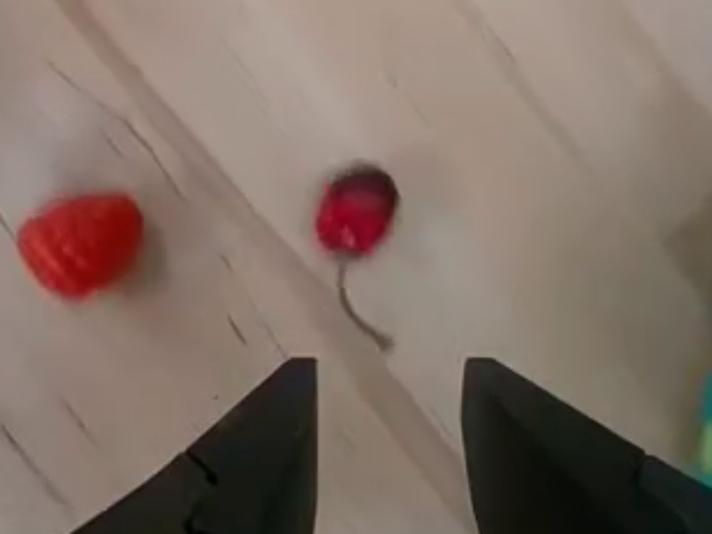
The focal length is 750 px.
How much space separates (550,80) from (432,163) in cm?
4.4

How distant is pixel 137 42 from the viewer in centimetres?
18.7

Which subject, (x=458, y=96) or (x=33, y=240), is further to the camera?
(x=458, y=96)

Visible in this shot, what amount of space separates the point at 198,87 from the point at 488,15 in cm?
8.4

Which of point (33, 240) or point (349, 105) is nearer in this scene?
point (33, 240)

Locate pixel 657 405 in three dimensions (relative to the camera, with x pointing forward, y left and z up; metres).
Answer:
(0.210, -0.084, -0.038)

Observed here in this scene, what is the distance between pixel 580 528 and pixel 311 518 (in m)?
0.038

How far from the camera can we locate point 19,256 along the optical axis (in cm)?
17.5

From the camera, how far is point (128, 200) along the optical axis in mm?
171

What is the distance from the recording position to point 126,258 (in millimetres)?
171

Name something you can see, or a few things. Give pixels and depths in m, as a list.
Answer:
- dark cherry [358,210]: 0.180 m
- red strawberry [82,242]: 0.160 m

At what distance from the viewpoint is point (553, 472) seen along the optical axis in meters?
0.074

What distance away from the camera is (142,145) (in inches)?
7.27

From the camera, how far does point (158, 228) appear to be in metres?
0.184

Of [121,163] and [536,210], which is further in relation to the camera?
[536,210]

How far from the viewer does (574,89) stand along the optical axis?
215 millimetres

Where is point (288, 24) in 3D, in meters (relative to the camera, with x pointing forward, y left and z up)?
(0.197, 0.018, 0.064)
